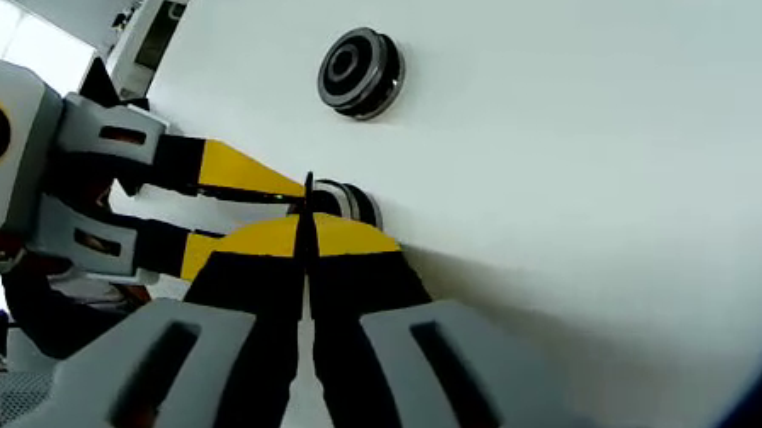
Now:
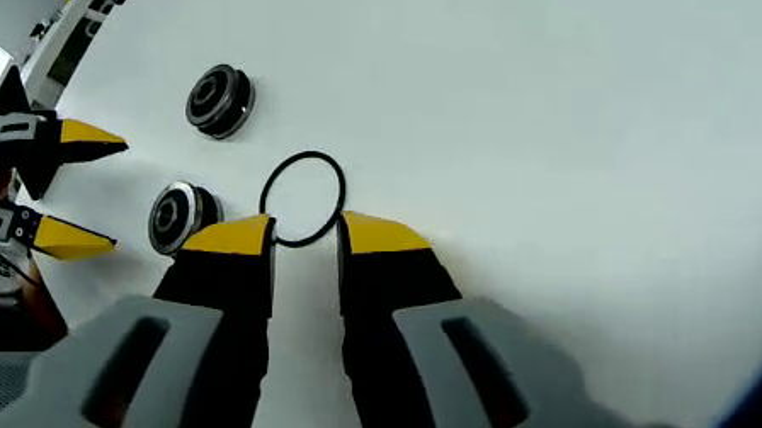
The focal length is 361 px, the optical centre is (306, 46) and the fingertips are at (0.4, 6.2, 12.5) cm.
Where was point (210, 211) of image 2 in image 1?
[367, 212]
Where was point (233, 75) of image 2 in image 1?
[378, 41]
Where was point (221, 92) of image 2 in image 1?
[367, 63]
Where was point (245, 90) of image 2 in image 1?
[394, 59]
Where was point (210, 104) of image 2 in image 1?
[352, 79]
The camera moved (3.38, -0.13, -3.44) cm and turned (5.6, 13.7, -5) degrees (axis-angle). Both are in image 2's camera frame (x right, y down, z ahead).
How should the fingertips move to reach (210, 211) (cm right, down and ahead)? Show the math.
Same point in image 1: (367, 212)
Lens distortion: too large to triangulate
Depth by eye: about 15.6 cm
Right of the camera: about -4.6 cm
Down from the camera: about 7.9 cm
Offset = (right, down, depth) - fingertips = (-4.6, 7.9, 15.6) - (0.4, 6.2, 12.5) = (-5.0, 1.7, 3.1) cm
Between the fingers? no
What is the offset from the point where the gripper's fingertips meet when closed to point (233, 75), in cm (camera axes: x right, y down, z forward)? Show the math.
Same point in image 1: (378, 41)
Lens distortion: small
Corrected for the turn = (378, 41) rotated by (-5.6, -13.7, 5) degrees = (290, 79)
Parallax in x = 290 - 233 = 57 px
Pixels from centre = 290 - 306 = -16 px
Depth = (focal length * move right - pixels from centre * move ahead) / parallax = (361 * 3.38 - (-16) * (-3.44)) / 57 = (1220.18 - 55.04) / 57 = 1165.14 / 57 = 20.4 cm
Right of the camera = (x - centre x) * depth / focal length = (233 - 306) * 20.4 / 361 = -4.1 cm
Down from the camera = (y - centre y) * depth / focal length = (75 - 46) * 20.4 / 361 = 1.6 cm
Offset = (right, down, depth) - fingertips = (-4.1, 1.6, 20.4) - (0.4, 6.2, 12.5) = (-4.5, -4.6, 7.9) cm
Between the fingers? no
